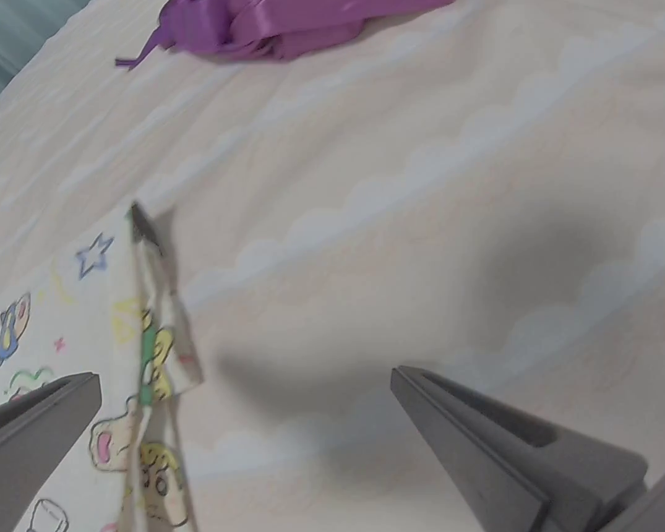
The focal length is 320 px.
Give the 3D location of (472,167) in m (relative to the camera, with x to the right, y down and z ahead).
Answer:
(0.058, -0.037, 0.127)

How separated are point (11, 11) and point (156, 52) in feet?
4.377

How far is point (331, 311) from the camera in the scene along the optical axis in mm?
125

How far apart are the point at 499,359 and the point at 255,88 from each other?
18.6 centimetres

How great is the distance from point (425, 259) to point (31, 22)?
162.5 cm

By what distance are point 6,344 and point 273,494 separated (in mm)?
180

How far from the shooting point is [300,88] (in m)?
0.164

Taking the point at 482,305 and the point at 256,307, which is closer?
the point at 482,305

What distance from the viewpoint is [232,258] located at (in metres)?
0.143

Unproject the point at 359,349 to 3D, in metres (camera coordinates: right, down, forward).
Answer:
(0.010, 0.030, 0.118)

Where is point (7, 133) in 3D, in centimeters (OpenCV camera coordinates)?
(-62.5, -24.8, 37.8)

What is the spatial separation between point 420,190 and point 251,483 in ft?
0.427

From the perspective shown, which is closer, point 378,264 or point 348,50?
point 378,264

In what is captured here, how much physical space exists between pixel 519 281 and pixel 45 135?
19.40 inches

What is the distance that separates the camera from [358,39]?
16.5 centimetres

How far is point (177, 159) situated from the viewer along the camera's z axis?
0.174 meters

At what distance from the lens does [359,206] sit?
0.135 m

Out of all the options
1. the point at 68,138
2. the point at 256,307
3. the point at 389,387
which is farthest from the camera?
the point at 68,138

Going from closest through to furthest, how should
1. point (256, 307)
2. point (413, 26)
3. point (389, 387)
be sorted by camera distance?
1. point (389, 387)
2. point (256, 307)
3. point (413, 26)

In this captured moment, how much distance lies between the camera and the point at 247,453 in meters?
0.114

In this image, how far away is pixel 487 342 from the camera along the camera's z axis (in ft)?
0.354

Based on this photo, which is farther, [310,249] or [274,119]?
[274,119]

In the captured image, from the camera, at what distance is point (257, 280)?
13.7cm
